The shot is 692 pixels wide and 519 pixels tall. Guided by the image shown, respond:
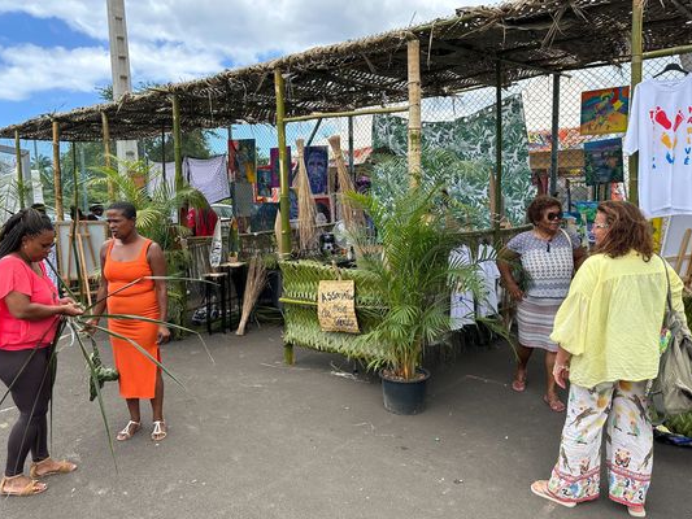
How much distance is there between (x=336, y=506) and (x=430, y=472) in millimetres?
653

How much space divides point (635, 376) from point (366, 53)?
360 cm

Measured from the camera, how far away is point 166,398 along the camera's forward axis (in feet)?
14.8

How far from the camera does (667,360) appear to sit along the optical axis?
8.73 ft

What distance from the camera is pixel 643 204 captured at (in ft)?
10.7

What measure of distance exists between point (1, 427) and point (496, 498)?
3607 mm

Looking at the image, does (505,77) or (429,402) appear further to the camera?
(505,77)

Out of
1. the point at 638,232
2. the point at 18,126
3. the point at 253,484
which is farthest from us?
the point at 18,126

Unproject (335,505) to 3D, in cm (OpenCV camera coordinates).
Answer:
(-6, 133, 288)

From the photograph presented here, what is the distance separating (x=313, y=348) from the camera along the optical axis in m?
4.92

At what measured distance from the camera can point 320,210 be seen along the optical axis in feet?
26.5

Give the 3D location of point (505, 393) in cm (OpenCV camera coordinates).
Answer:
(132, 111, 444)

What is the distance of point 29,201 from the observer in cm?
981

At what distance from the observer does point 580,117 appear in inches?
234

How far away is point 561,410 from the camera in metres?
4.03

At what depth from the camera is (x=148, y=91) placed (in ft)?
22.1

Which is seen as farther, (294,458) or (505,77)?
(505,77)

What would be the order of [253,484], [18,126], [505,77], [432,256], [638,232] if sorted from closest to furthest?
[638,232]
[253,484]
[432,256]
[505,77]
[18,126]

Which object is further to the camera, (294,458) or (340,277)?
(340,277)

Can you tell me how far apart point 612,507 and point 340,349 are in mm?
2381

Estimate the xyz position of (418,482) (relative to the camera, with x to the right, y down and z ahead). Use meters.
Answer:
(0.42, 1.29, 3.11)

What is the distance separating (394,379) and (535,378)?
151 cm

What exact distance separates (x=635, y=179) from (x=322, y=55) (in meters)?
2.91
